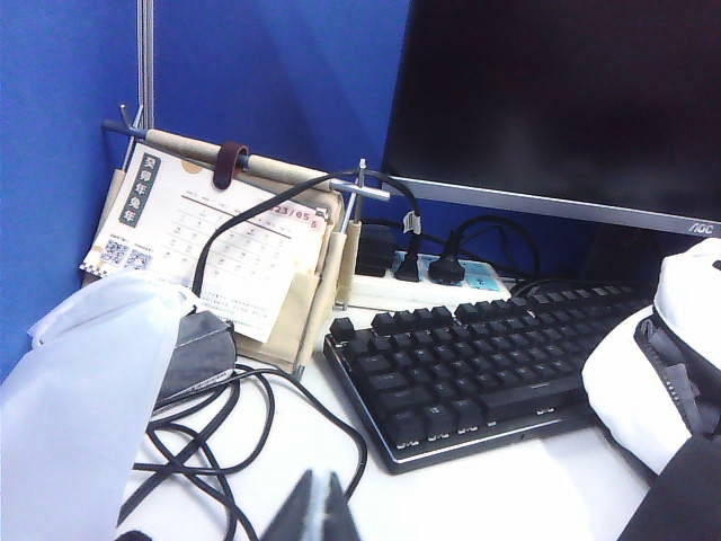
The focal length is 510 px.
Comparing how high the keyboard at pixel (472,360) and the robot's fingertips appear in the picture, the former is higher.
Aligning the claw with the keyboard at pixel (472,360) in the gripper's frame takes 86 millimeters to the right and 173 millimeters down.
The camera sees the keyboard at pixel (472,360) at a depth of 397 millimeters.
